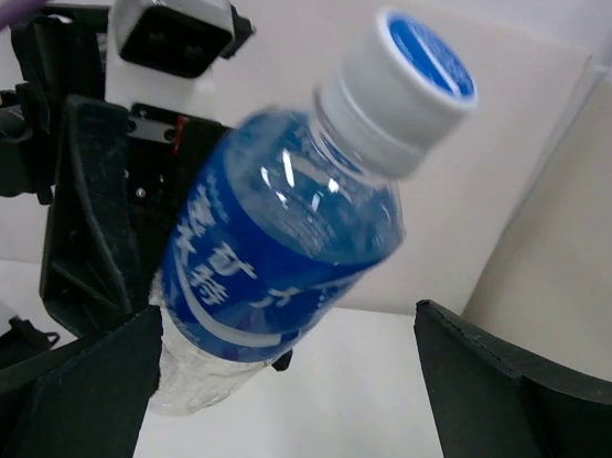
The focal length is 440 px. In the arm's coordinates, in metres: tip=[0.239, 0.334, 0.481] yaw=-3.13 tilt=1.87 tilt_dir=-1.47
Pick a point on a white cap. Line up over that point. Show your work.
White cap: pixel (401, 90)
Where the gripper would land: (289, 312)
Error right in the image: about 0.009 m
Error up in the image: about 0.001 m
Image right, in the arm's axes = (cos(yaw), sin(yaw)) = (cos(-3.13), sin(-3.13)) = (-1.000, -0.012)
Image up, in the arm's axes = (-sin(yaw), cos(yaw)) = (0.012, -1.000)
Move = error right * image right + error up * image up = 0.009 * (-1.000, -0.012) + 0.001 * (0.012, -1.000) = (-0.009, -0.001) m
New position = tip + move = (0.239, 0.334) + (-0.009, -0.001) = (0.230, 0.333) m
Distance to move = sqrt((-0.009)^2 + (-0.001)^2) = 0.009 m
Lined up before moving (within 0.02 m)? 0.009 < 0.02, so yes
